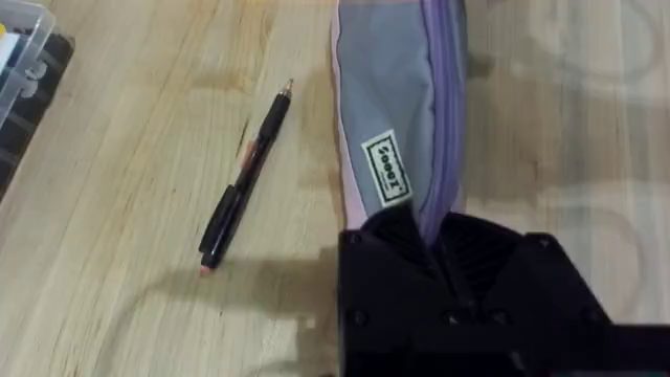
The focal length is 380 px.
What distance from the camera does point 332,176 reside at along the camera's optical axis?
262 millimetres

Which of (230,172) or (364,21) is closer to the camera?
(364,21)

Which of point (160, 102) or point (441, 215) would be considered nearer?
point (441, 215)

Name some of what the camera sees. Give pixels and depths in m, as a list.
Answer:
- bag (389, 115): 0.211 m

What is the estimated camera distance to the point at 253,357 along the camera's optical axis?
224mm

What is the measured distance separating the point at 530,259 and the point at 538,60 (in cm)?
23.4

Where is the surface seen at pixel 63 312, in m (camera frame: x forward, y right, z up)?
(0.225, -0.158, -0.071)

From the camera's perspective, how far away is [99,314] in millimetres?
226

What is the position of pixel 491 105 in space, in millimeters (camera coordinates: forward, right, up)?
(289, 121, 66)

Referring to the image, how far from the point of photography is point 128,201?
248mm

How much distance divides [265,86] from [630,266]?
0.281 m

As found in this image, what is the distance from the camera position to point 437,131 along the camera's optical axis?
0.606ft

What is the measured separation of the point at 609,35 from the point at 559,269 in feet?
0.954

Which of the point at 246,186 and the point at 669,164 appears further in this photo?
the point at 669,164

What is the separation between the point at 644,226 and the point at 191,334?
1.015 ft

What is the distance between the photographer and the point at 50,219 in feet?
0.792

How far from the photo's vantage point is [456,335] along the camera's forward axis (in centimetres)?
10.0

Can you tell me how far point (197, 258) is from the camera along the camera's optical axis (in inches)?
9.42
